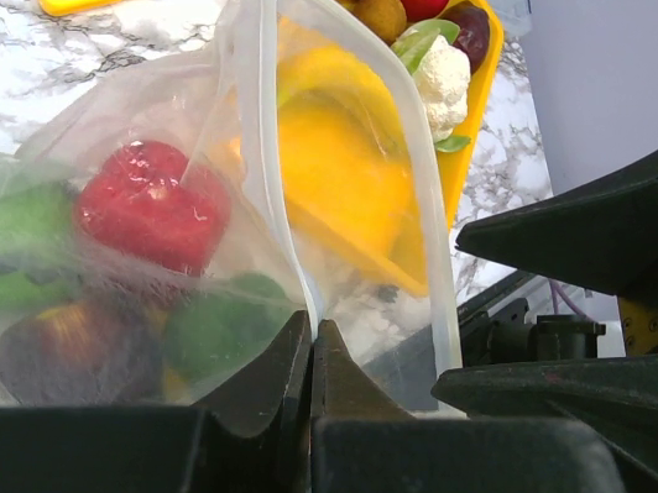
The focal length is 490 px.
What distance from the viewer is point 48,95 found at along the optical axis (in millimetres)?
325

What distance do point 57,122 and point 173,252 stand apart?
0.503ft

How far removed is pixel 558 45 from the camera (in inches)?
29.43

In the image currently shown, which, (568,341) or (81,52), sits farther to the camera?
(568,341)

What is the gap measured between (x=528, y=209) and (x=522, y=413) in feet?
0.288

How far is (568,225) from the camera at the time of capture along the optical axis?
19.9cm

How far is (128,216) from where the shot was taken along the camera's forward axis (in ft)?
0.753

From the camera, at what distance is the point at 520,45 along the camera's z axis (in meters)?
0.761

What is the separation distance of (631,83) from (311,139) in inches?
20.56

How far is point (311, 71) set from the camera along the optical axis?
0.412 m

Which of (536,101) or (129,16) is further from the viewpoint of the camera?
(536,101)

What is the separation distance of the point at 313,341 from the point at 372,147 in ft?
1.327

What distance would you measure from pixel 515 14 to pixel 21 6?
1.985 ft

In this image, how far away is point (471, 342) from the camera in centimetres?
56.1

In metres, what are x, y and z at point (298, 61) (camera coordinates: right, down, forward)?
(-0.025, -0.151, 0.403)

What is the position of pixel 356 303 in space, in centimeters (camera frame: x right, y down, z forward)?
(2.8, 5.7, 48.3)

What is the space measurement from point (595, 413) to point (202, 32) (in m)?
0.390

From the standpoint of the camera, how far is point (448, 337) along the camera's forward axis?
0.206 m

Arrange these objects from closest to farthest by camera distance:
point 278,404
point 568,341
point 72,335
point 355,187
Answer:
point 278,404
point 72,335
point 568,341
point 355,187

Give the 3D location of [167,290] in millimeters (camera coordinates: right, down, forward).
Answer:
(-81, 22, 242)

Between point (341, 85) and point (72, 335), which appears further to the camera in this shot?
point (341, 85)

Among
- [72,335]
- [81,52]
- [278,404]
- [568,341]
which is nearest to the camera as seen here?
[278,404]

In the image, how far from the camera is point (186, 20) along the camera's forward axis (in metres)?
0.395
